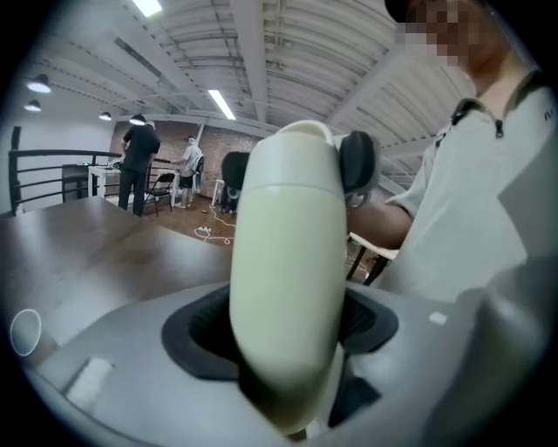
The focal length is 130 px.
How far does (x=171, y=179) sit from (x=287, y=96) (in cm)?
264.5

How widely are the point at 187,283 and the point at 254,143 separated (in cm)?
376.2

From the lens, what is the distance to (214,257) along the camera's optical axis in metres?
0.420

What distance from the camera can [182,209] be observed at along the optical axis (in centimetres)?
237.7

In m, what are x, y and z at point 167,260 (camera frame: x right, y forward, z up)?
(-0.339, 0.317, -0.132)

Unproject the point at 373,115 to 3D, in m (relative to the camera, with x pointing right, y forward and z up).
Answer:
(1.667, 1.662, 1.801)

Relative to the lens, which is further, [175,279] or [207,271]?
[207,271]

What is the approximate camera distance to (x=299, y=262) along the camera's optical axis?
0.065 metres

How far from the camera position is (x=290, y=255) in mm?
66

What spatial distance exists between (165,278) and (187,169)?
2696 mm

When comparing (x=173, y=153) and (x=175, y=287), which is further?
(x=173, y=153)

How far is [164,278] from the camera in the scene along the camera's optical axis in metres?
0.260

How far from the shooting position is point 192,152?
2109mm

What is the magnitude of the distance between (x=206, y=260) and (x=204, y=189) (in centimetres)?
376.5

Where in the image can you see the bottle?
[287, 279]

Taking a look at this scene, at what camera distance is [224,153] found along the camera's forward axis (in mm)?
3292

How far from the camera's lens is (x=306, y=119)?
2.623 meters

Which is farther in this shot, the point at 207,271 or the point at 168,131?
the point at 168,131
